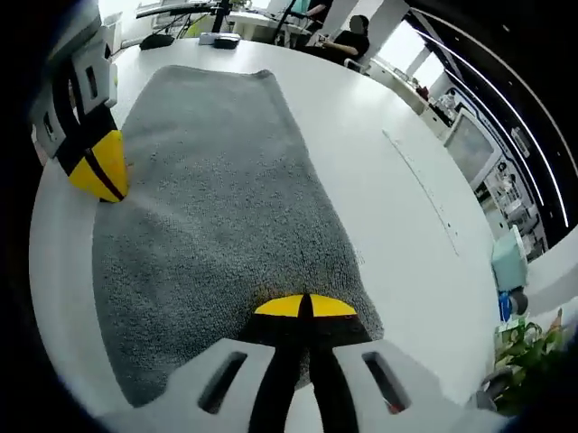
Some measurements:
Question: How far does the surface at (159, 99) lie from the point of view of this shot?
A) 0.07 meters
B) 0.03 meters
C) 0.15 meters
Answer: C

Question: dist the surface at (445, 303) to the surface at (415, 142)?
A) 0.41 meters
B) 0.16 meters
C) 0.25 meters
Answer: A

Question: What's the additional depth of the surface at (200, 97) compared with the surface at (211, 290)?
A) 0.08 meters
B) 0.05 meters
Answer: A

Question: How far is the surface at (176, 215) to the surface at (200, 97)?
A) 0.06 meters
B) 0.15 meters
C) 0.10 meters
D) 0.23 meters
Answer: B

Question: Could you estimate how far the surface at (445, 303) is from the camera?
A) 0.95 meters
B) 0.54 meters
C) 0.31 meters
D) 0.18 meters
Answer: D

